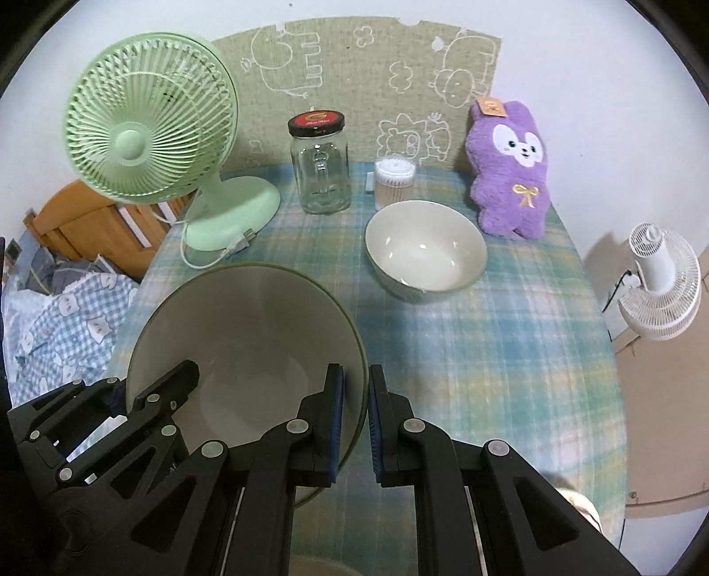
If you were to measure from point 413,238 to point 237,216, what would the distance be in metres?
0.254

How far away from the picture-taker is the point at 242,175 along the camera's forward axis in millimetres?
446

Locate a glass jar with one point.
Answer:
(320, 173)

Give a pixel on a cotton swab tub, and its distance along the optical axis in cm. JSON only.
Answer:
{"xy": [395, 182], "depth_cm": 32.4}

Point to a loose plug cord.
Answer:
[235, 244]

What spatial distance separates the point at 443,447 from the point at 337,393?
45mm

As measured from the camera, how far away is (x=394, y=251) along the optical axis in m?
0.298

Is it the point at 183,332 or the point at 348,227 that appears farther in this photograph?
the point at 348,227

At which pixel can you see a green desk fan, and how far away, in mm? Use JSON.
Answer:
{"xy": [151, 142], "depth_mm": 168}

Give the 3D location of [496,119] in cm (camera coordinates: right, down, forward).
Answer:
(20.5, -26.3, 28.4)

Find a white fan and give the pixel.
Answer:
(660, 284)

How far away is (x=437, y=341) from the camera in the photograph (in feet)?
0.906

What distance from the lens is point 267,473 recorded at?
0.189ft

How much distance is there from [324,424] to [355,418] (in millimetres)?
21

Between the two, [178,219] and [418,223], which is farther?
[178,219]

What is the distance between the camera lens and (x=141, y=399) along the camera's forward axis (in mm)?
97

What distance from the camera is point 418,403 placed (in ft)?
0.798

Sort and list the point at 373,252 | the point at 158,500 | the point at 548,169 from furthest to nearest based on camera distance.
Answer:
1. the point at 548,169
2. the point at 373,252
3. the point at 158,500

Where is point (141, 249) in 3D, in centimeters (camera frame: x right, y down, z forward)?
(-63.6, -16.5, 63.0)

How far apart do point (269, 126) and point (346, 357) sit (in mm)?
442

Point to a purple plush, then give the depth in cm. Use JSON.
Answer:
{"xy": [510, 164], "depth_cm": 29.2}

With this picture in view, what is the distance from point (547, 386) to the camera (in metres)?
0.239

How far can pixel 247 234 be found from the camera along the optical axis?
0.348 m
